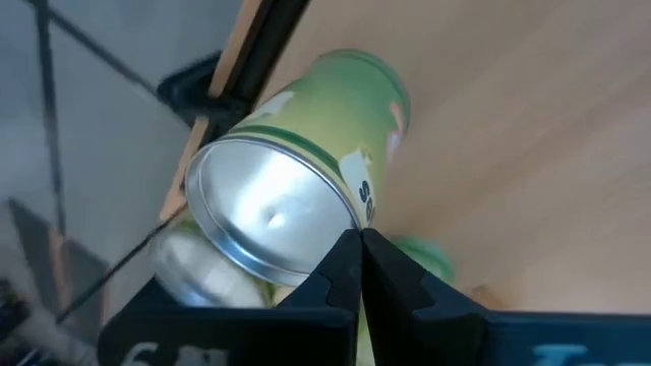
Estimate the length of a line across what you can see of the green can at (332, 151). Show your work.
True size ≈ 11.1 cm
Opposite edges: (215, 243), (406, 94)
Size in the image = √((406 - 215)² + (243 - 94)²) = 242 px
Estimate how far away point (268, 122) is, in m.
0.11
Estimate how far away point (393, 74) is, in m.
0.16
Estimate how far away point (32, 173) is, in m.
1.94
